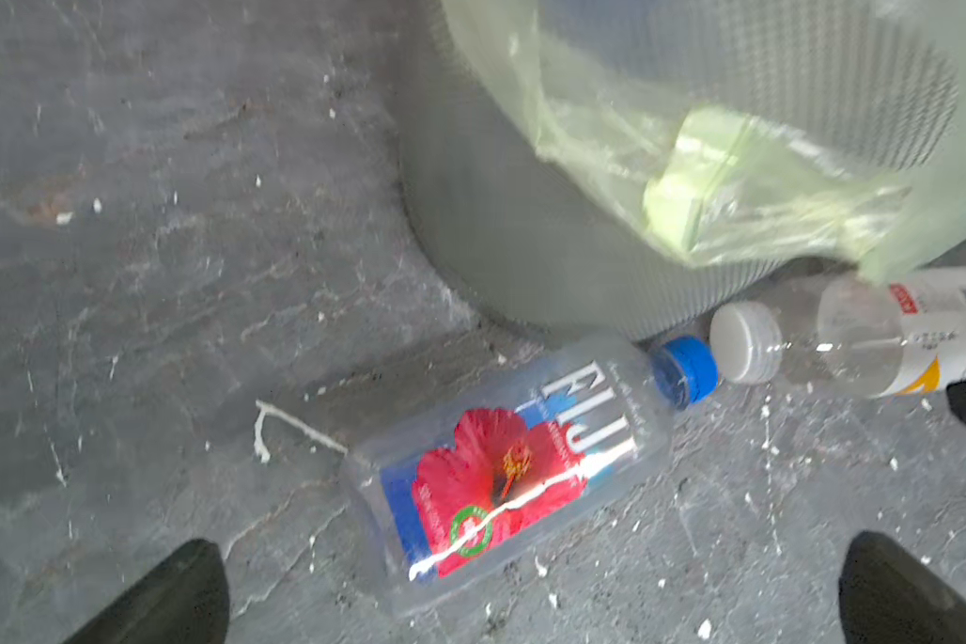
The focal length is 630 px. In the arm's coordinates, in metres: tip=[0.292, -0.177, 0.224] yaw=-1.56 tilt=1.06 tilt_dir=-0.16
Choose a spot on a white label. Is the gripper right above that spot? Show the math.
White label: at (916, 334)
Going straight down, the gripper lands at: (398, 631)
Offset right in the image ≈ 0.248 m
Offset up in the image ≈ 0.123 m
Image right, in the arm's axes = (cos(yaw), sin(yaw)) = (cos(-1.56), sin(-1.56)) = (0.011, -1.000)
Image up, in the arm's axes = (-sin(yaw), cos(yaw)) = (1.000, 0.011)
Move = offset right * image right + offset up * image up = 0.248 * (0.011, -1.000) + 0.123 * (1.000, 0.011) = (0.126, -0.247) m
Target = tip + move = (0.292, -0.177) + (0.126, -0.247) = (0.418, -0.424) m
Length of the move = sqrt(0.126^2 + (-0.247)^2) = 0.277 m
Lined up (within 0.02 m)? 0.277 >= 0.02, so no
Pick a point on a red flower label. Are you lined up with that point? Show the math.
Red flower label: at (510, 467)
Going straight down, the gripper lands at: (398, 631)
Offset right in the image ≈ 0.031 m
Offset up in the image ≈ 0.049 m
Image right, in the arm's axes = (cos(yaw), sin(yaw)) = (cos(-1.56), sin(-1.56)) = (0.011, -1.000)
Image up, in the arm's axes = (-sin(yaw), cos(yaw)) = (1.000, 0.011)
Move = offset right * image right + offset up * image up = 0.031 * (0.011, -1.000) + 0.049 * (1.000, 0.011) = (0.049, -0.030) m
Target = tip + move = (0.292, -0.177) + (0.049, -0.030) = (0.341, -0.207) m
Length of the move = sqrt(0.049^2 + (-0.030)^2) = 0.057 m
Lined up (within 0.02 m)? 0.057 >= 0.02, so no
